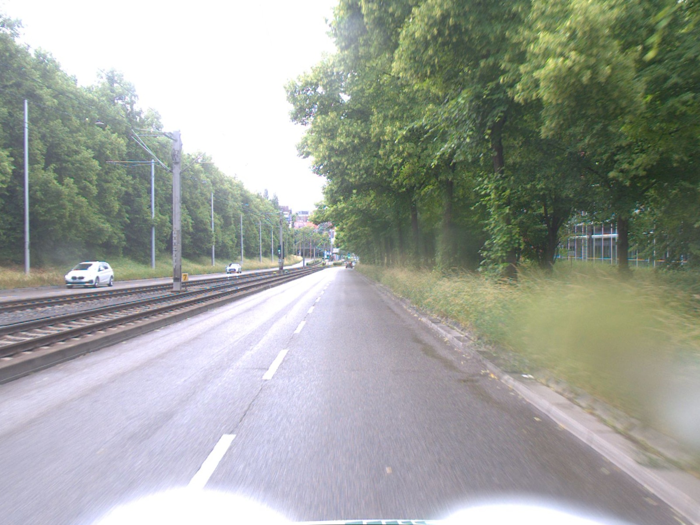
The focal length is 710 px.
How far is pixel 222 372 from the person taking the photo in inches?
384

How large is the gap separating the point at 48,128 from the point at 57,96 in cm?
383

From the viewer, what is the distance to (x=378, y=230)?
52815 mm

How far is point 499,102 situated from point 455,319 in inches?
190

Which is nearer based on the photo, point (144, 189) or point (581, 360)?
point (581, 360)

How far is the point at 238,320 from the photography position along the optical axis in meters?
18.1

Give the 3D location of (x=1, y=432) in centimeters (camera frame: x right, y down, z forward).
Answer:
(-309, 144, 636)

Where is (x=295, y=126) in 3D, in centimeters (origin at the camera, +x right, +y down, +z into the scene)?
(-204, -480, 2623)

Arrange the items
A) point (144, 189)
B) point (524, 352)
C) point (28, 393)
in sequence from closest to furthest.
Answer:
point (28, 393), point (524, 352), point (144, 189)

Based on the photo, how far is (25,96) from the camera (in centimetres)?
4584

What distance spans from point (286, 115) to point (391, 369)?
17.6 meters

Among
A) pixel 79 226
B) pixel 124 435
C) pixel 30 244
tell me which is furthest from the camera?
pixel 79 226

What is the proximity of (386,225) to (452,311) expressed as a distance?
3727cm

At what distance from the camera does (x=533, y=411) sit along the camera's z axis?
7.43 meters

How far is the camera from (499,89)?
47.5 ft

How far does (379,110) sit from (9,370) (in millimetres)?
18807

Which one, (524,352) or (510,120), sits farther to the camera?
(510,120)

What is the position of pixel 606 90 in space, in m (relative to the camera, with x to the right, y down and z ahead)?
(4.66, -2.98, 12.72)

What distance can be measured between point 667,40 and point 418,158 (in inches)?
720

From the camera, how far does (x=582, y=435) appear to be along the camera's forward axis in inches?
248

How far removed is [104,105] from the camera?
64178mm

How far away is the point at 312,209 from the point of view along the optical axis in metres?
53.4

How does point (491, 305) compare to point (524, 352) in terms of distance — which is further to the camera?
point (491, 305)
